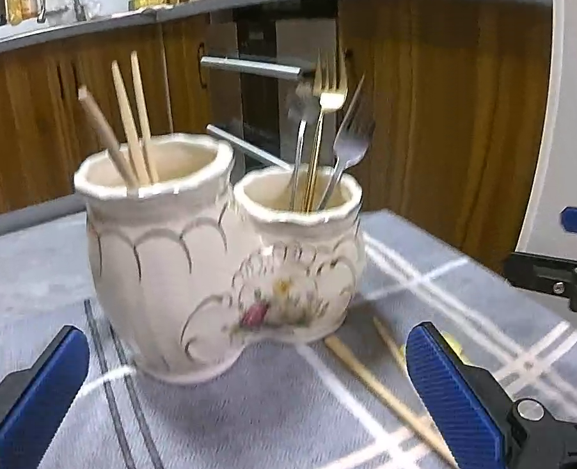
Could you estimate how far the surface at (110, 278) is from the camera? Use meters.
Looks like 0.178 meters.
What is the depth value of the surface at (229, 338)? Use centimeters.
21.8 centimeters or so.
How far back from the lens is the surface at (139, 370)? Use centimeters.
Its depth is about 23.2 centimeters.
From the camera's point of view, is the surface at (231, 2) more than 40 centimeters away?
yes
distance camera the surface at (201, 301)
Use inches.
Roughly 7.4 inches from the viewpoint.
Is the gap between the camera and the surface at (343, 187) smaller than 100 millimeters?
no
